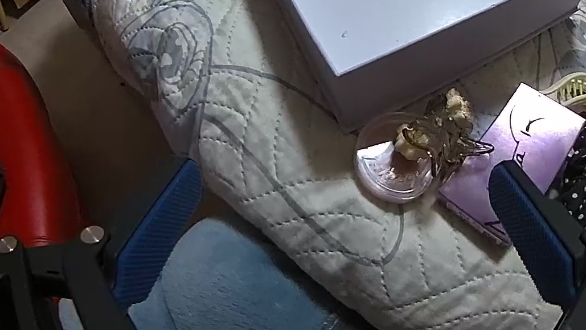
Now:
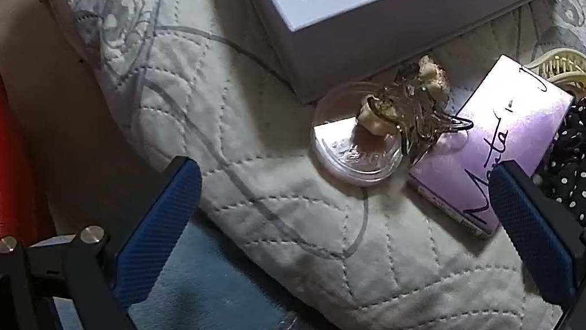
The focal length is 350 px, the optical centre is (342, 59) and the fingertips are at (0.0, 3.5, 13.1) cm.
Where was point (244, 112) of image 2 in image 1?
[294, 141]
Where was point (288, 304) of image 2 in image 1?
[331, 307]
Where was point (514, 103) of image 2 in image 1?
[531, 127]
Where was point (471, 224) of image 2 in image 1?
[492, 234]
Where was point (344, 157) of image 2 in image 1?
[383, 178]
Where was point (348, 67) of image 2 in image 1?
[385, 100]
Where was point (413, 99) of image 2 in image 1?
[441, 129]
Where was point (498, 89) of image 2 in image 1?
[517, 115]
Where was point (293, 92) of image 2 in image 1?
[337, 122]
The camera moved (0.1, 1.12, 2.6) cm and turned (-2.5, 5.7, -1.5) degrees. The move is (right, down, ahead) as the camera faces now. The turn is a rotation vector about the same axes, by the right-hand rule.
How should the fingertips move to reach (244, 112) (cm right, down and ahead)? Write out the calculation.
Match in image 1: (294, 141)
Lens distortion: too large to triangulate
Depth ≈ 17.1 cm
Right of the camera ≈ -5.0 cm
Down from the camera ≈ 2.7 cm
From the fingertips = (right, down, depth) - fingertips = (-5.0, 2.7, 17.1) - (0.0, 3.5, 13.1) = (-5.0, -0.8, 4.0) cm
Between the fingers? no
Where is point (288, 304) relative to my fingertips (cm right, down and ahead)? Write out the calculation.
Match in image 1: (331, 307)
Lens distortion: too large to triangulate
Depth ≈ 14.7 cm
Right of the camera ≈ -2.8 cm
Down from the camera ≈ 12.6 cm
From the fingertips = (right, down, depth) - fingertips = (-2.8, 12.6, 14.7) - (0.0, 3.5, 13.1) = (-2.8, 9.1, 1.6) cm
Between the fingers? no
